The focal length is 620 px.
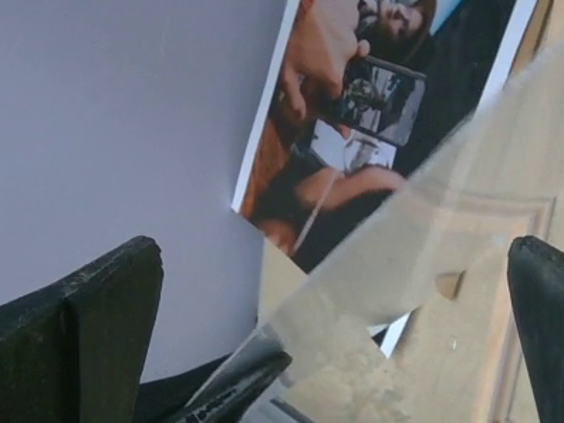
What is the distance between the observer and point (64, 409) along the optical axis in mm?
101

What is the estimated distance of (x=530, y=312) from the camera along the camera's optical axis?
0.426ft

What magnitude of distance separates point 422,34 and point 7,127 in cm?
39.6

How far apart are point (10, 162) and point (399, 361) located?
415 mm

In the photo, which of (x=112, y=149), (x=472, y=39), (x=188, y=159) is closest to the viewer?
(x=472, y=39)

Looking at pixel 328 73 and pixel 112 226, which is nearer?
pixel 328 73

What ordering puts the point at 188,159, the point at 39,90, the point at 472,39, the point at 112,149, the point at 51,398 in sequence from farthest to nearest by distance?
the point at 188,159, the point at 112,149, the point at 39,90, the point at 472,39, the point at 51,398

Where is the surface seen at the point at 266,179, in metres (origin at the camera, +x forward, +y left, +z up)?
(0.714, 0.016, 0.037)

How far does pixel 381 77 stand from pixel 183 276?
1.129ft

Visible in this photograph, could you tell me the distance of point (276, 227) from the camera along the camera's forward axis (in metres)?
0.702

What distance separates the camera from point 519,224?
0.458 metres

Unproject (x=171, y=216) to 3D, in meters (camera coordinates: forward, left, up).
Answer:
(0.724, 0.125, -0.005)

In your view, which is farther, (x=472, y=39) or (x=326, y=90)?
(x=326, y=90)

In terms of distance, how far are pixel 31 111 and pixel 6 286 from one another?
17.4 centimetres

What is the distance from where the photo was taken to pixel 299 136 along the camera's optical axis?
26.07 inches

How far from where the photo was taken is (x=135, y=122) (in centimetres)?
67.7

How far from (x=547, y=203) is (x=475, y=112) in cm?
9.3

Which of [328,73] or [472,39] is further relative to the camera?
[328,73]

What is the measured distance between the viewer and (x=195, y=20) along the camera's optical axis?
27.23 inches

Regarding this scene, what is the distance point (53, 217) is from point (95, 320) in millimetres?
570

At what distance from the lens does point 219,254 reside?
77.2 centimetres

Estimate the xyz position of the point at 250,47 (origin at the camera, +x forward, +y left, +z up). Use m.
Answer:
(0.737, 0.036, 0.196)

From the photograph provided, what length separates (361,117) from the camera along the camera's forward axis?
58.5 cm
